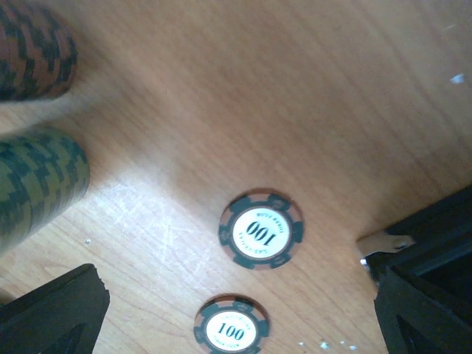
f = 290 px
How far past the fingertips, in the pointing direction, is the chip @ (261, 225) in millimeters? Roughly is fine. Reply in plain English.

For the fingertips to be even with the chip @ (261, 225), the arm must advance 41 mm.

How much lateral travel brings the tool tip in line with the chip @ (261, 225) in millimeters? Roughly is fine. Reply in plain English.

Measured left/right from the fingertips, the chip @ (261, 225) sits 10 mm right.

